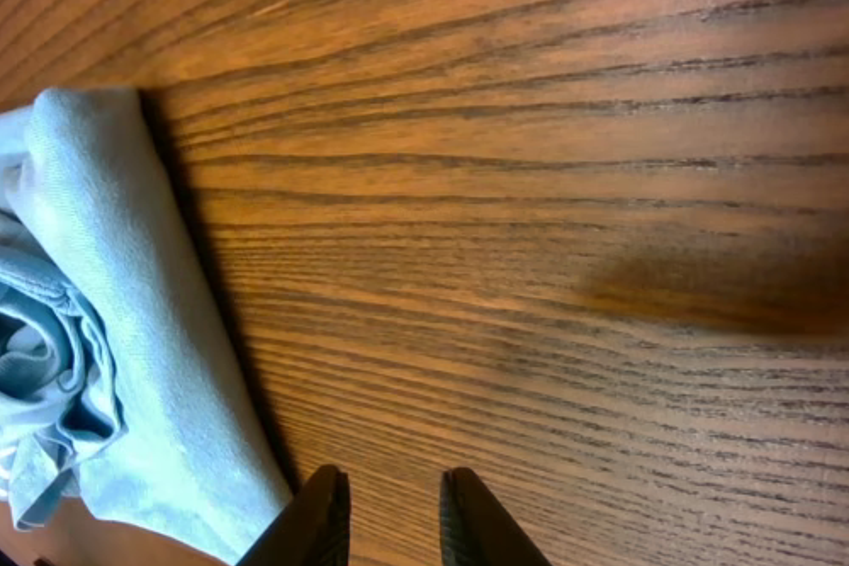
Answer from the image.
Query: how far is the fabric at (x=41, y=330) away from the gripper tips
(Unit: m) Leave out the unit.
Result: 0.171
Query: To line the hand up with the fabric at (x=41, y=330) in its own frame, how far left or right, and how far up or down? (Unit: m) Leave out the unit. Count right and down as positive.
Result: -0.131, 0.026
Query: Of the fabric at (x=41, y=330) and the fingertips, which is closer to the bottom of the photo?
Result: the fingertips
